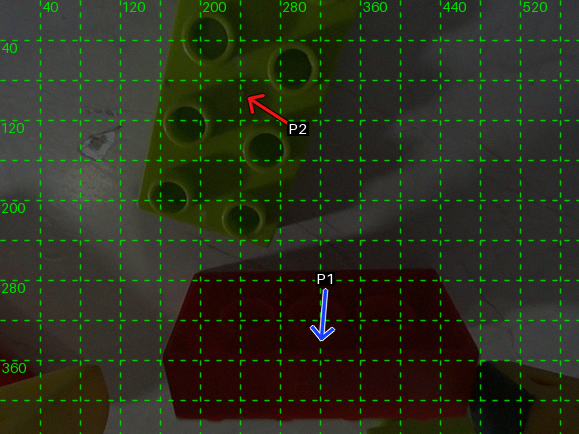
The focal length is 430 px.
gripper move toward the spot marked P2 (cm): left: 1; up: 6; forward: 2
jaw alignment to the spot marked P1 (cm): right: 1; up: 1
